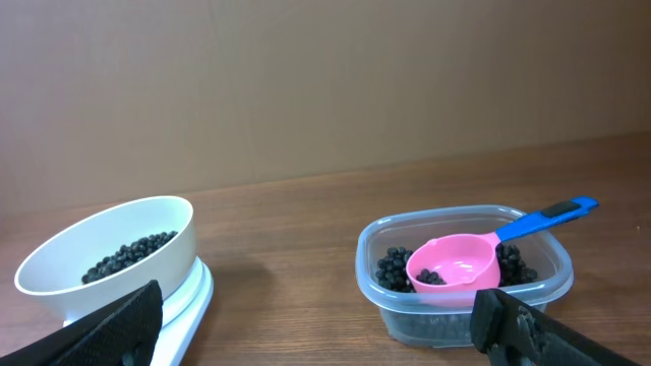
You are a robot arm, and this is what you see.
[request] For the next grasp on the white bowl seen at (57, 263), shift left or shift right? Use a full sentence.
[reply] To bring the tool in line with the white bowl seen at (57, 263), nudge it left.
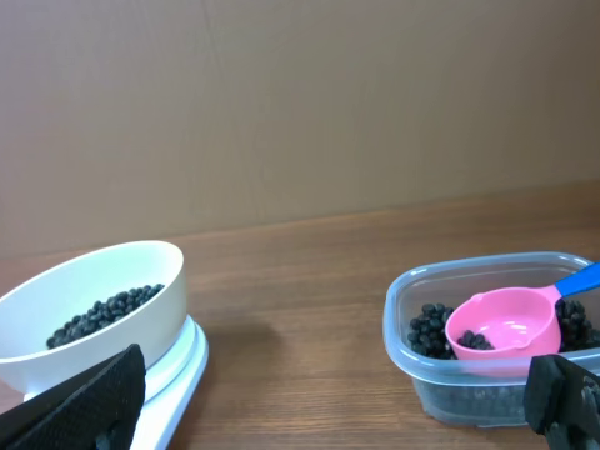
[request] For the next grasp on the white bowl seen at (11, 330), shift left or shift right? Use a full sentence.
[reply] To bring the tool in line with the white bowl seen at (11, 330), nudge it left.
